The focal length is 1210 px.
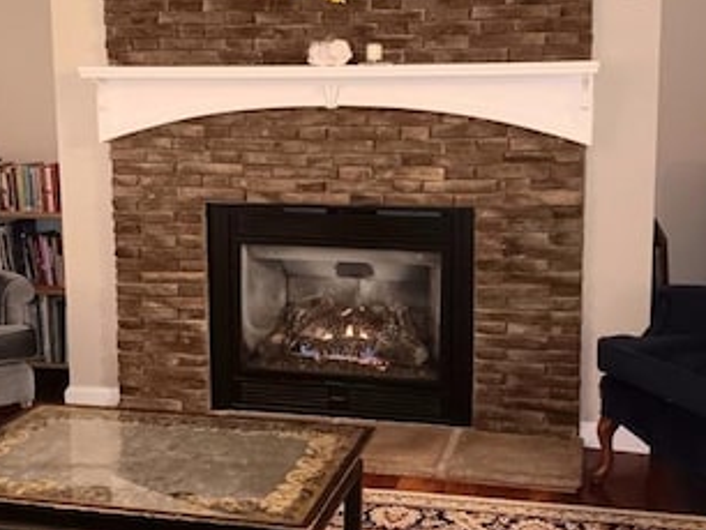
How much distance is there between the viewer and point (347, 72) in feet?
13.4

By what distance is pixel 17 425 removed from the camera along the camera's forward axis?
123 inches

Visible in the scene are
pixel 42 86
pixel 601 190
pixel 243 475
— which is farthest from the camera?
pixel 42 86

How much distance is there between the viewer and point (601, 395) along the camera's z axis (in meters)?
3.80

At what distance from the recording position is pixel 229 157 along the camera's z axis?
14.2ft

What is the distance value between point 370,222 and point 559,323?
0.74 m

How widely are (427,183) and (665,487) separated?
4.14 ft

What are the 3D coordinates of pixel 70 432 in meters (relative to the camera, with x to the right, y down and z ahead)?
(-0.72, 0.43, 3.09)

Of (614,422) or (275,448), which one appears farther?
(614,422)

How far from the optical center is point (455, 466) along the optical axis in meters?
3.93

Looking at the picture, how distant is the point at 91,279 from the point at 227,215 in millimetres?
615

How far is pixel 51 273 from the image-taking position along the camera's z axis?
4886 mm

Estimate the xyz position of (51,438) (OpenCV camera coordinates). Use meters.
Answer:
(-0.76, 0.44, 3.03)

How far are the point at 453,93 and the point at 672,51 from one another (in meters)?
1.18

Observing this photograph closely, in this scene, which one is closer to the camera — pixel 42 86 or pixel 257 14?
pixel 257 14

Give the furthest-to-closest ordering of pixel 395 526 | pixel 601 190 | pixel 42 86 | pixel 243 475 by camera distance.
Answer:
pixel 42 86
pixel 601 190
pixel 395 526
pixel 243 475

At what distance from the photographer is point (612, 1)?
3975 mm

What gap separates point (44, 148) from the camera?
5042 mm

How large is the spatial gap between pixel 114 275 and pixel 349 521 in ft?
6.14

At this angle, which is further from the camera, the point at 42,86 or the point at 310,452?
the point at 42,86

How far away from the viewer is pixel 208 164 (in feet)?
14.3

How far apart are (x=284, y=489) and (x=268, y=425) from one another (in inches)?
19.1

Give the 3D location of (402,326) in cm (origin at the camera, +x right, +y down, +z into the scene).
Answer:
(18, 22, 445)
